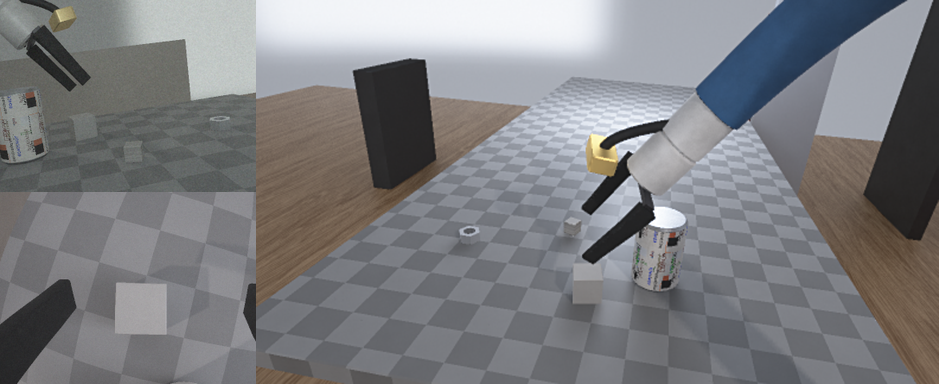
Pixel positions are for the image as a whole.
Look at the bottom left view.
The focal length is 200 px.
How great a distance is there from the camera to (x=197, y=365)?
0.615ft

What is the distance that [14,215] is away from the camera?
59.3 centimetres

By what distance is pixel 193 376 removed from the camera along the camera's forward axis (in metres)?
0.186

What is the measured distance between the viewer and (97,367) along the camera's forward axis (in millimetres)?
197

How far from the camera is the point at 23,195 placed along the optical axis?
0.593 m

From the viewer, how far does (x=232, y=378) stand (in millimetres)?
181

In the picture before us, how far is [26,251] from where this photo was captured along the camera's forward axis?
22.2cm

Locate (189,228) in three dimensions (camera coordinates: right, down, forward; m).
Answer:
(0.065, -0.065, 0.208)

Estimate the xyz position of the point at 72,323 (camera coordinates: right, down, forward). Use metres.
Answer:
(-0.059, 0.036, 0.205)

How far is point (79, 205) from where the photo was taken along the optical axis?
0.734 ft
